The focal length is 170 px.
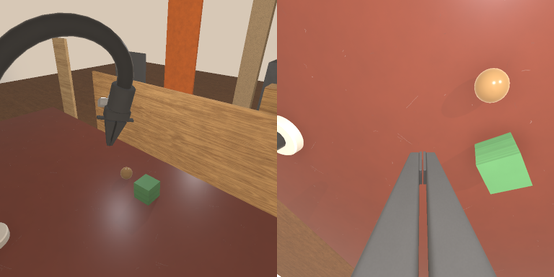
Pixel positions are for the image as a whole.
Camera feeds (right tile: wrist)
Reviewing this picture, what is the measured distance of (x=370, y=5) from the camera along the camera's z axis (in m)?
0.23

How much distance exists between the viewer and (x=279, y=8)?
26.0cm

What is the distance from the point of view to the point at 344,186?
433 millimetres

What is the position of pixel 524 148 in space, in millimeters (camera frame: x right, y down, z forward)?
(177, 16, 262)

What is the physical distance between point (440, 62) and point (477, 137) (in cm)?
13.2

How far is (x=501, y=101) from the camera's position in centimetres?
23.7

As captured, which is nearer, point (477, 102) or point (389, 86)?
point (477, 102)

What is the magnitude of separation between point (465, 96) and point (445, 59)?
2.38 inches

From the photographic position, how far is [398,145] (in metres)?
0.33

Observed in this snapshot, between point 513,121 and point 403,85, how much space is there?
0.586 feet

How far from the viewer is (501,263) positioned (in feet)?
1.41

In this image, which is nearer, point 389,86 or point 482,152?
point 482,152

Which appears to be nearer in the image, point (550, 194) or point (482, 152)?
point (482, 152)

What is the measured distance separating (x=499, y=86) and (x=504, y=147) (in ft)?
0.29

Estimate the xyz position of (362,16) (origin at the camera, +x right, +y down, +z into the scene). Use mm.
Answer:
(-72, -165, 234)

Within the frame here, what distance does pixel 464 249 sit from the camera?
0.07 m

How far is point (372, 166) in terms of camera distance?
0.37 meters
